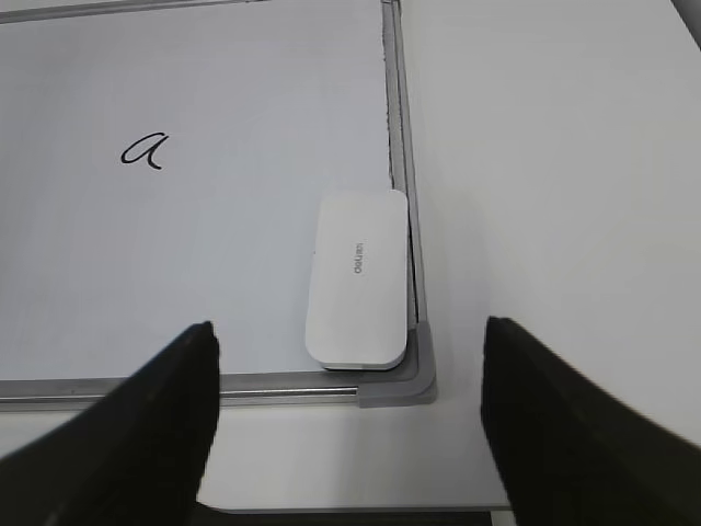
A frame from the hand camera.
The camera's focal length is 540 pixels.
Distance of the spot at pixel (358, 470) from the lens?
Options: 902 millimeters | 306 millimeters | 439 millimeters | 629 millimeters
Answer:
306 millimeters
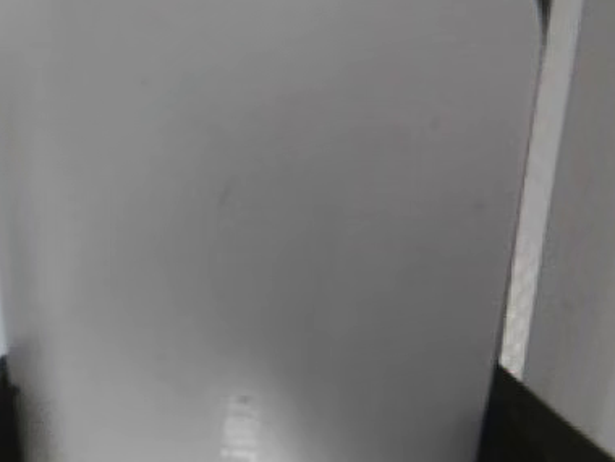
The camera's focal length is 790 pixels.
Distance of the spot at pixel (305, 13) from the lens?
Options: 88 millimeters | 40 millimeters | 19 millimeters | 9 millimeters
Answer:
88 millimeters
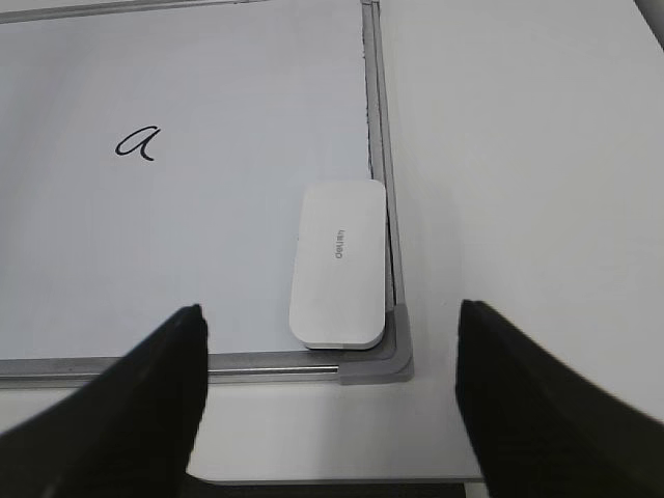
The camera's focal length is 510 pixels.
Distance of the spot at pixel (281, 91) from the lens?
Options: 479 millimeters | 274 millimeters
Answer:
479 millimeters
